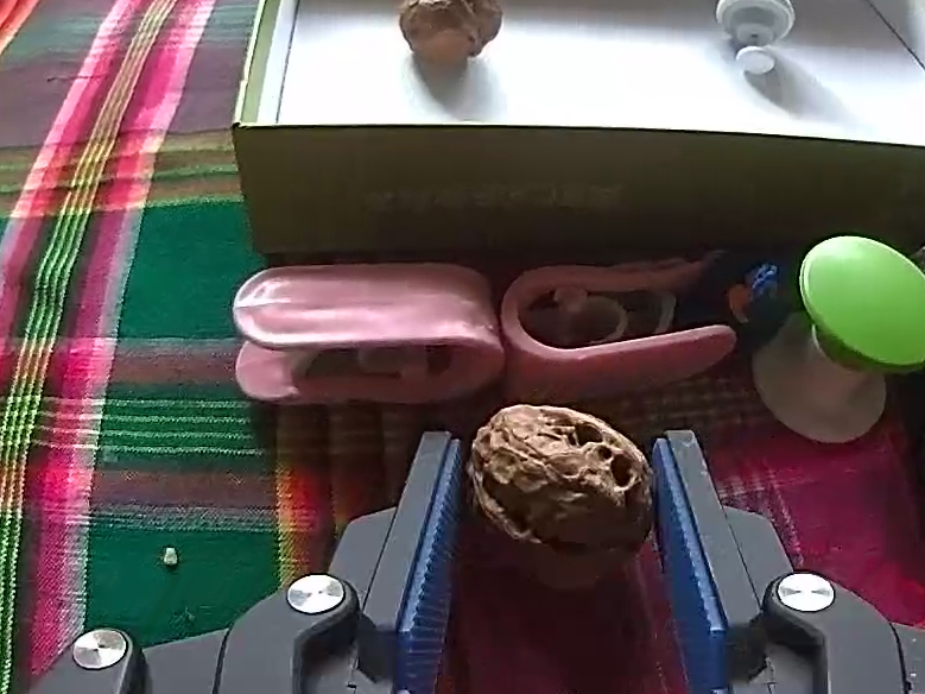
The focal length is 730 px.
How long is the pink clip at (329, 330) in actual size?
4cm
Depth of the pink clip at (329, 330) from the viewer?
12cm
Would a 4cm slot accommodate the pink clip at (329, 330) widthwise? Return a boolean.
True
